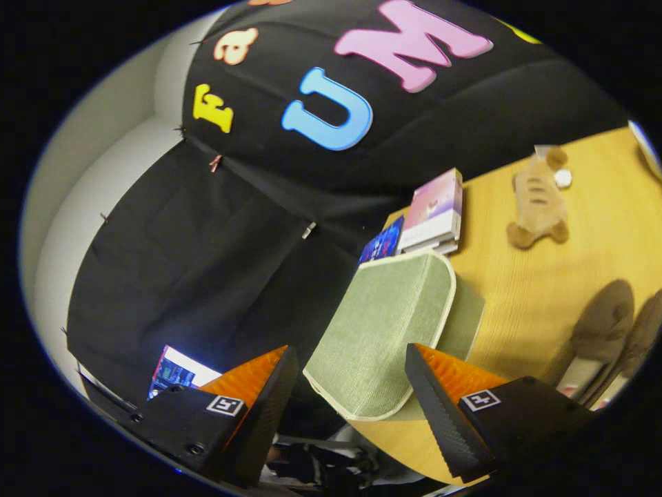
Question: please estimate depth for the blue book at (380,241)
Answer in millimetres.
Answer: 729 millimetres.

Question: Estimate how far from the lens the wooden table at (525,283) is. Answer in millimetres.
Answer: 264 millimetres.

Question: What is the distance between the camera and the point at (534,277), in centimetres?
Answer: 25.4 centimetres.

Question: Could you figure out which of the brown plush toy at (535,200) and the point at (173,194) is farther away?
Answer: The point at (173,194).

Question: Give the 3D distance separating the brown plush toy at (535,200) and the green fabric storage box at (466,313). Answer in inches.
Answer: 10.2 inches.

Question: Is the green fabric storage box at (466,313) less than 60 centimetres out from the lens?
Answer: Yes.

